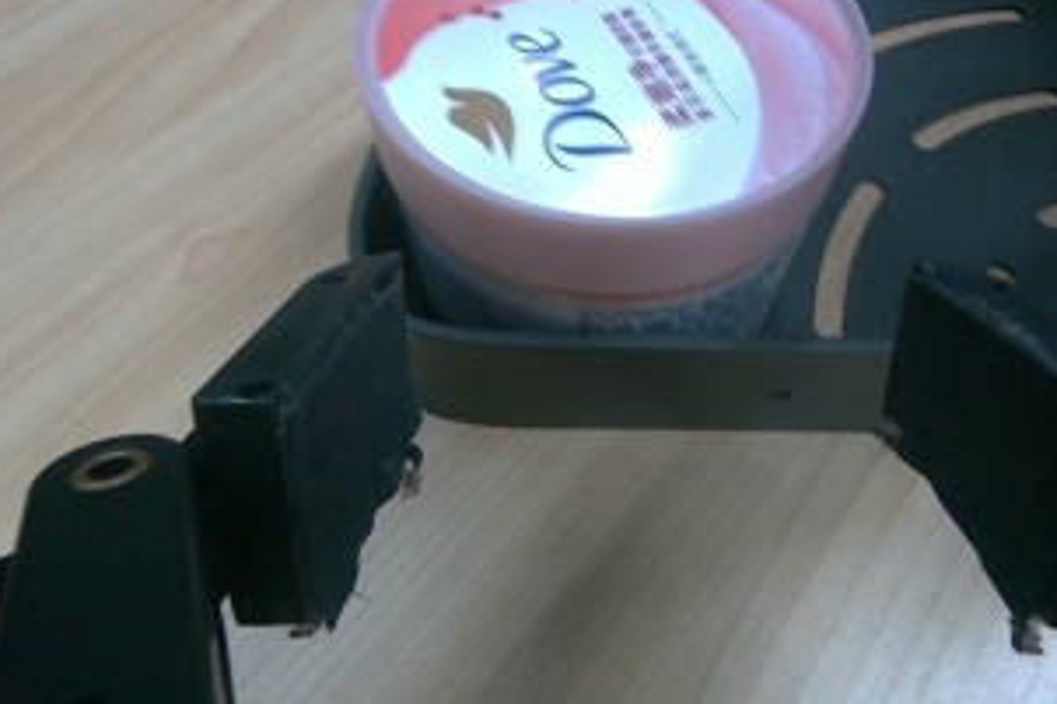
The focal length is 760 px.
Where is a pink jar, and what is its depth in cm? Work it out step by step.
Position in the image: (614, 40)
Opposite edges: (372, 108), (862, 108)
Size in pixels = 862 − 372 = 490 px
Physical size ≈ 8.5 cm
Distance from the camera = focal length × physical size / size in pixels = 760 × 8.5 / 490 = 13.2 cm
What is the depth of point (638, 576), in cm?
15.9
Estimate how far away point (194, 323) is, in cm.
18.9
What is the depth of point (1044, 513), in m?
0.062
